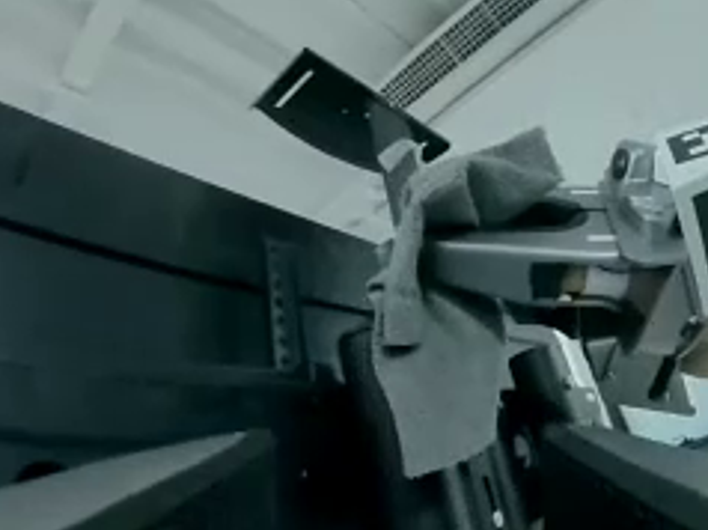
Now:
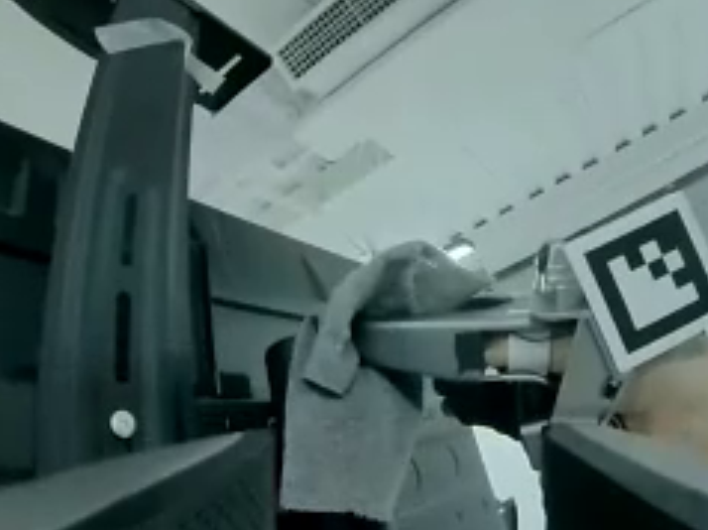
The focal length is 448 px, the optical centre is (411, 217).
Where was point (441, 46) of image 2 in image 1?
[528, 77]
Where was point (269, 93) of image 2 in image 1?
hidden
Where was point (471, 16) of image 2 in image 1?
[555, 49]
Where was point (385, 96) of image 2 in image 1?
[477, 124]
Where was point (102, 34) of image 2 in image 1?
[386, 157]
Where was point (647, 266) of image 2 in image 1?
moved
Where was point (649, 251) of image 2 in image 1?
moved
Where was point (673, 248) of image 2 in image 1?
moved
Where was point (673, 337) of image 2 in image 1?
moved
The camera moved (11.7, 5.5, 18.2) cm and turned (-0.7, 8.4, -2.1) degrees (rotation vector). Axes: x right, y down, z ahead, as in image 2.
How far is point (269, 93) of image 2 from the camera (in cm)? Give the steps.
Same point in image 1: hidden, so can't triangulate
Estimated depth ≈ 187.2 cm
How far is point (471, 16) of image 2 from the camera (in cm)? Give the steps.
Same point in image 1: (555, 49)
Lens distortion: too large to triangulate
Estimated depth ≈ 142.9 cm
